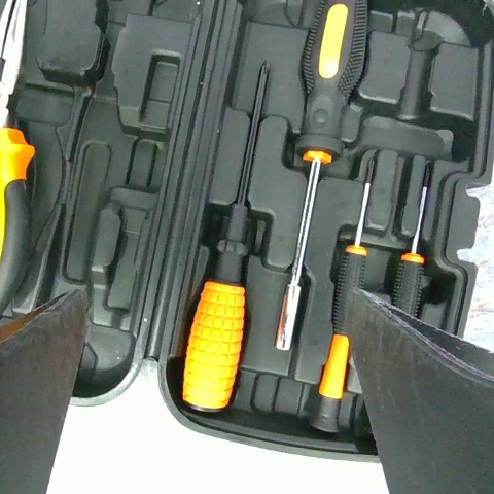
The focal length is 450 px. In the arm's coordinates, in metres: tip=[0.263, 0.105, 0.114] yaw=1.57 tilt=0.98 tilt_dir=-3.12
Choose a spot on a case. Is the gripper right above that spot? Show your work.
Case: pixel (140, 67)
Going straight down, the gripper lands at: (222, 296)
Offset right in the picture ≈ -0.044 m
Offset up in the picture ≈ 0.123 m
Picture right, in the arm's axes = (cos(yaw), sin(yaw)) = (cos(1.57), sin(1.57)) = (0.001, 1.000)
Picture up, in the arm's axes = (-sin(yaw), cos(yaw)) = (-1.000, 0.001)
Move = offset right × picture right + offset up × picture up = -0.044 × (0.001, 1.000) + 0.123 × (-1.000, 0.001) = (-0.123, -0.044) m
New position = tip + move = (0.263, 0.105) + (-0.123, -0.044) = (0.140, 0.061) m
Length of the move = √((-0.123)² + (-0.044)²) = 0.131 m
Lined up (within 0.02 m)? 0.131 ≥ 0.02, so no
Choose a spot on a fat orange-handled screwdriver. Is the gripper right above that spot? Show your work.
Fat orange-handled screwdriver: pixel (219, 318)
Going straight down, the gripper lands at: (222, 296)
Offset right in the picture ≈ -0.002 m
Offset up in the picture ≈ -0.010 m
Picture right, in the arm's axes = (cos(yaw), sin(yaw)) = (cos(1.57), sin(1.57)) = (0.001, 1.000)
Picture up, in the arm's axes = (-sin(yaw), cos(yaw)) = (-1.000, 0.001)
Move = offset right × picture right + offset up × picture up = -0.002 × (0.001, 1.000) + (-0.010) × (-1.000, 0.001) = (0.010, -0.002) m
New position = tip + move = (0.263, 0.105) + (0.010, -0.002) = (0.273, 0.103) m
Length of the move = √(0.010² + (-0.002)²) = 0.010 m
Lined up (within 0.02 m)? 0.010 < 0.02, so yes
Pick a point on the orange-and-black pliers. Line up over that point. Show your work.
Orange-and-black pliers: pixel (7, 153)
Going straight down, the gripper lands at: (222, 296)
Offset right in the picture ≈ -0.101 m
Offset up in the picture ≈ 0.068 m
Picture right, in the arm's axes = (cos(yaw), sin(yaw)) = (cos(1.57), sin(1.57)) = (0.001, 1.000)
Picture up, in the arm's axes = (-sin(yaw), cos(yaw)) = (-1.000, 0.001)
Move = offset right × picture right + offset up × picture up = -0.101 × (0.001, 1.000) + 0.068 × (-1.000, 0.001) = (-0.068, -0.101) m
New position = tip + move = (0.263, 0.105) + (-0.068, -0.101) = (0.195, 0.004) m
Length of the move = √((-0.068)² + (-0.101)²) = 0.122 m
Lined up to begin with (within 0.02 m)? 0.122 ≥ 0.02, so no
